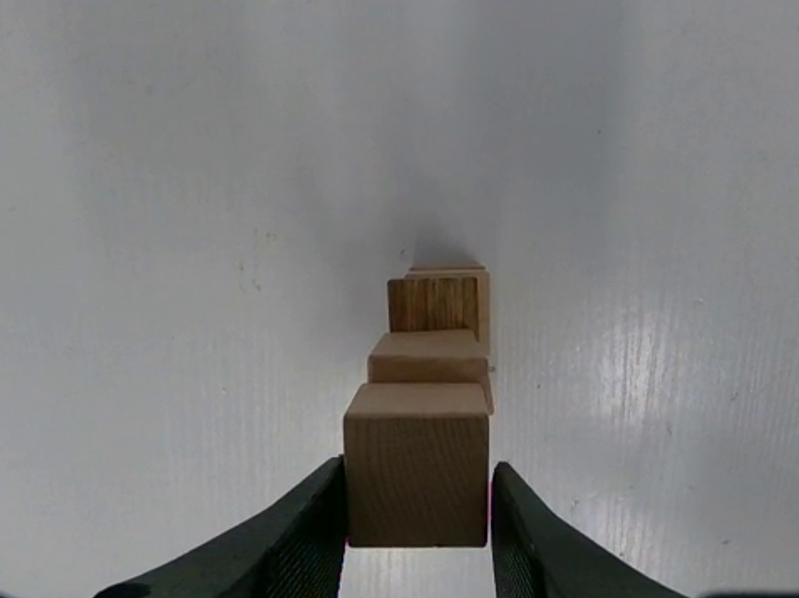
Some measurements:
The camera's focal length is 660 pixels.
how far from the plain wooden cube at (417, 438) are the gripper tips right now I estimate 18 millimeters.
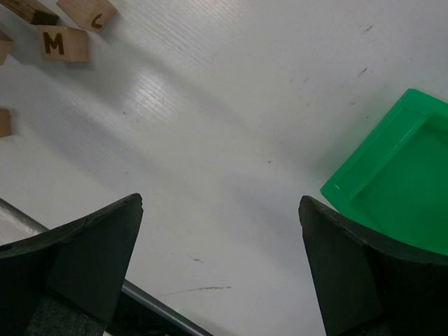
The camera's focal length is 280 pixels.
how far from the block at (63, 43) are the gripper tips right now I estimate 219 millimeters.
